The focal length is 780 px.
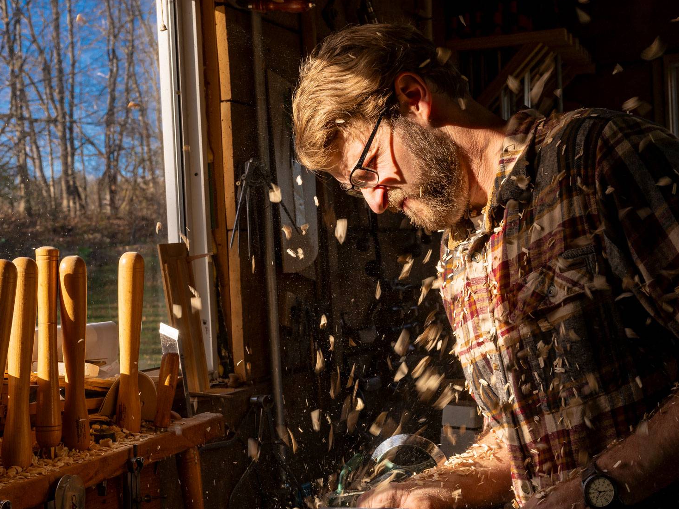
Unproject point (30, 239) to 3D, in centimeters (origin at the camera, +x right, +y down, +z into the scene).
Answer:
(-82, -4, 213)

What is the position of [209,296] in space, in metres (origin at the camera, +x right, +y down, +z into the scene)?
(-0.43, 0.14, 2.63)

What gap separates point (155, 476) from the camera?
6.14 feet

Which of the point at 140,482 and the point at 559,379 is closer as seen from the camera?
the point at 559,379

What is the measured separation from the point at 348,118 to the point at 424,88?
163 mm

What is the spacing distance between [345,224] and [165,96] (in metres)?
1.09

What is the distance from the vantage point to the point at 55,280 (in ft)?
4.94

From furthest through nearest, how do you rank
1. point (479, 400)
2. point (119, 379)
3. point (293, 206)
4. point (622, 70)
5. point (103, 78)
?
1. point (622, 70)
2. point (293, 206)
3. point (103, 78)
4. point (119, 379)
5. point (479, 400)

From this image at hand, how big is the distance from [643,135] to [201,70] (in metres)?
1.86

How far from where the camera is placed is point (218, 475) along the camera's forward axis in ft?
8.21

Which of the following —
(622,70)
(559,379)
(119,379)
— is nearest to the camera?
(559,379)

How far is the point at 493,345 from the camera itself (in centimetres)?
131

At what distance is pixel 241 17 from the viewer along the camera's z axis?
2.75 meters

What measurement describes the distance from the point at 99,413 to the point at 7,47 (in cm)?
103

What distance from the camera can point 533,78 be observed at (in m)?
4.44

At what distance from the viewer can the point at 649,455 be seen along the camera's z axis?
3.40 ft

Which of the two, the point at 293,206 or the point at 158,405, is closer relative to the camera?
the point at 158,405

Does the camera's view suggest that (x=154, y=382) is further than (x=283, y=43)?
No

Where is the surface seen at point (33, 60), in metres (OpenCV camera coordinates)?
(-0.82, -0.52, 2.17)

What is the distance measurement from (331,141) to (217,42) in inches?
47.8

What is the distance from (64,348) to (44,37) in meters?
1.06

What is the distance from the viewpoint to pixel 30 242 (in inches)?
83.8

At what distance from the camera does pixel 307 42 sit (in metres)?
3.12
